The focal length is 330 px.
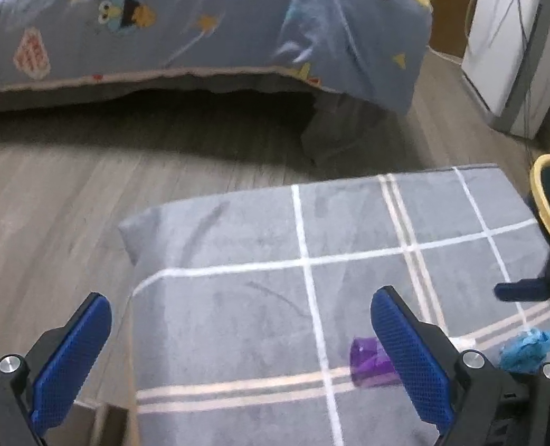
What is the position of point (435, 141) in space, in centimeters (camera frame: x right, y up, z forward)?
(46.7, 22.5, 83.3)

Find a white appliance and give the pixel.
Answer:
(522, 50)

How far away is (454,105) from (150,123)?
1014mm

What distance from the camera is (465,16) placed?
1097 millimetres

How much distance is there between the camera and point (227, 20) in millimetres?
544

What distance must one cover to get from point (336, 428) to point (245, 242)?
0.21m

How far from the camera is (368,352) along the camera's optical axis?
24.5cm

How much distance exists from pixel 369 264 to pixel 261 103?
2.306ft

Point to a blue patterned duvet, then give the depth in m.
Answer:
[190,3], 0.526 m

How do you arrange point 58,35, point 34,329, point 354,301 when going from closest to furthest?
point 354,301 < point 34,329 < point 58,35

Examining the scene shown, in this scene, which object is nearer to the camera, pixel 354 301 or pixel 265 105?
pixel 354 301

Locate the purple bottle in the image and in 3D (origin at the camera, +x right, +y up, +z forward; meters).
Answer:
(369,356), at (0.079, -0.110, 0.244)

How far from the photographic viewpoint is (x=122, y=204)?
653mm

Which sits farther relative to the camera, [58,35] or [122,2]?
[58,35]

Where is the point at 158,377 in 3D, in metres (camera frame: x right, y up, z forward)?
(-0.098, -0.137, 0.248)

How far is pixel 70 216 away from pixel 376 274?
0.64 m

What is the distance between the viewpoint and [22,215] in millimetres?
619

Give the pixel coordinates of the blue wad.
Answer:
[528, 343]

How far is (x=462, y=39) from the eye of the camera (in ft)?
3.93

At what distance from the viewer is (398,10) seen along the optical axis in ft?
1.58

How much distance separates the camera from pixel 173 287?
11.83 inches
